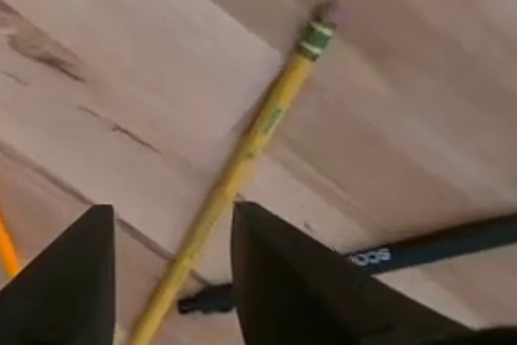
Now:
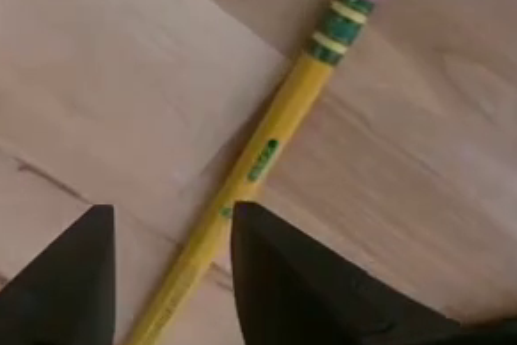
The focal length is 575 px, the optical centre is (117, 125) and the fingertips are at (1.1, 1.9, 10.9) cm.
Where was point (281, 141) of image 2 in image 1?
[283, 109]
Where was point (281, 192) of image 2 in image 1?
[282, 143]
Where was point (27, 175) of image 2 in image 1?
[117, 133]
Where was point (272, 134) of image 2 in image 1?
[277, 104]
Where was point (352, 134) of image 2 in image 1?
[326, 104]
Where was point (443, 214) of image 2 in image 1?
[388, 159]
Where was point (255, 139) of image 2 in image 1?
[266, 108]
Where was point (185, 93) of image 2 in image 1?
[221, 78]
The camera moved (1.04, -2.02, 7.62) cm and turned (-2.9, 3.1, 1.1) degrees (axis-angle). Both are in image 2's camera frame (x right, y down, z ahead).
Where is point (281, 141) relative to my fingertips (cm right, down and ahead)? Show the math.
In image 1: (283, 109)
Lens distortion: small
Corrected for the turn = (283, 109) rotated by (2.9, -3.1, -1.1) degrees = (250, 77)
Disparity in y = 77 - 141 = -64 px
Pixels from centre = 77 - 125 = -48 px
Depth = (focal length * move down - pixels from centre * move ahead) / disparity = (575 * (-2.02) - (-48) * 7.62) / (-64) = (-1161.5 - (-365.76)) / (-64) = -795.74 / (-64) = 12.4 cm
Right of the camera = (x - centre x) * depth / focal length = (281 - 117) * 12.4 / 575 = 3.5 cm
Down from the camera = (y - centre y) * depth / focal length = (141 - 125) * 12.4 / 575 = 0.3 cm
From the fingertips = (right, down, depth) - fingertips = (3.5, 0.3, 12.4) - (1.1, 1.9, 10.9) = (2.4, -1.6, 1.5) cm
Is that point where the fingertips would close? no
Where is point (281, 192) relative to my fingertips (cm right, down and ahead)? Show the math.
In image 1: (282, 143)
Lens distortion: small
Corrected for the turn = (282, 143) rotated by (2.9, -3.1, -1.1) degrees = (249, 111)
Disparity in y = 111 - 192 = -81 px
Pixels from centre = 111 - 125 = -14 px
Depth = (focal length * move down - pixels from centre * move ahead) / disparity = (575 * (-2.02) - (-14) * 7.62) / (-81) = (-1161.5 - (-106.68)) / (-81) = -1054.82 / (-81) = 13.0 cm
Right of the camera = (x - centre x) * depth / focal length = (281 - 117) * 13.0 / 575 = 3.7 cm
Down from the camera = (y - centre y) * depth / focal length = (192 - 125) * 13.0 / 575 = 1.5 cm
From the fingertips = (right, down, depth) - fingertips = (3.7, 1.5, 13.0) - (1.1, 1.9, 10.9) = (2.6, -0.4, 2.1) cm
Is that point where the fingertips would close? no
